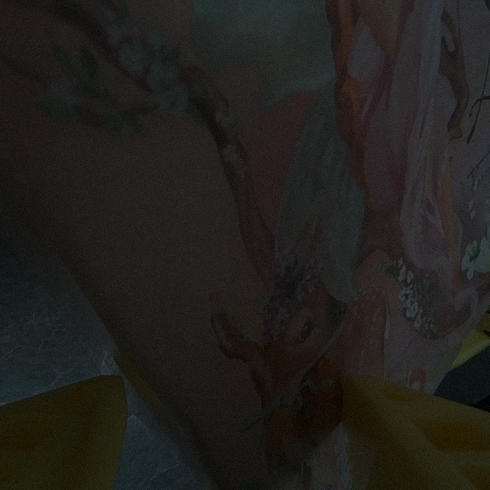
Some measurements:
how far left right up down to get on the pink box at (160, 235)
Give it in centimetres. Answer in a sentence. Shift 1.2 cm to the left and 4.5 cm up.
